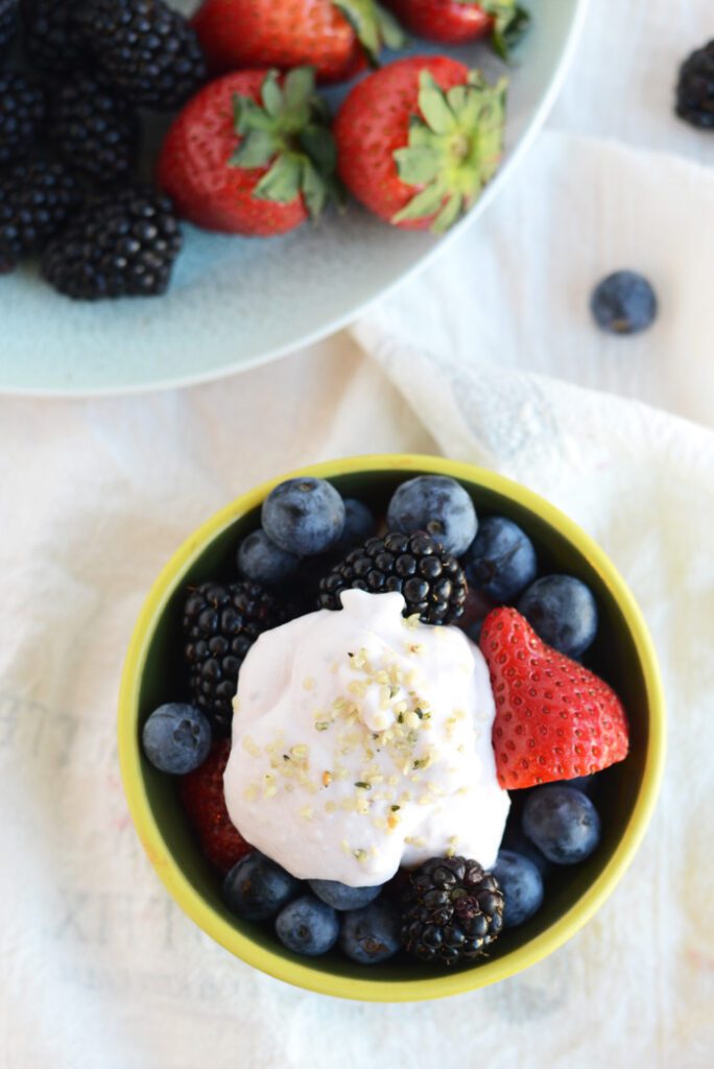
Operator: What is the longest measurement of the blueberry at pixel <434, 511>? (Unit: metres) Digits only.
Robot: 0.016
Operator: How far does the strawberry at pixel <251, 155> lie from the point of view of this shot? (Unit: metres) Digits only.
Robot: 0.351
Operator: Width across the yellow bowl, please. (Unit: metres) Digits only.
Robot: 0.100
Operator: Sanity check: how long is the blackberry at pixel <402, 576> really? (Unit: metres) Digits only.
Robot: 0.024
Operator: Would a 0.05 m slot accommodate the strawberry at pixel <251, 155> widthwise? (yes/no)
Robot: yes
